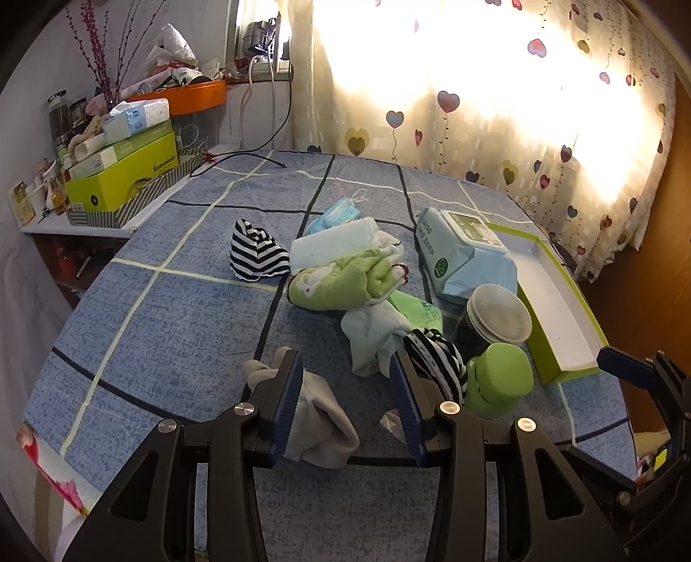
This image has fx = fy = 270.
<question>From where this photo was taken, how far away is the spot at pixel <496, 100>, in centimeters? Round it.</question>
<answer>Close to 50 cm.</answer>
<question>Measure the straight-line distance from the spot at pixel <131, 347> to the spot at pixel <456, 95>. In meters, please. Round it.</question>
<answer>Best guess: 0.84 m.</answer>
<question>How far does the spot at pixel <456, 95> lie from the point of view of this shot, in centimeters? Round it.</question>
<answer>Close to 52 cm.</answer>
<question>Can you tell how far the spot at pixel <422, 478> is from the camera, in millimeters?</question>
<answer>That's 158 mm.</answer>
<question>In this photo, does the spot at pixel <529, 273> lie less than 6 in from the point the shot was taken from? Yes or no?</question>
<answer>no</answer>
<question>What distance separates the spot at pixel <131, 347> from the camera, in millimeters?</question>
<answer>Its depth is about 198 mm.</answer>
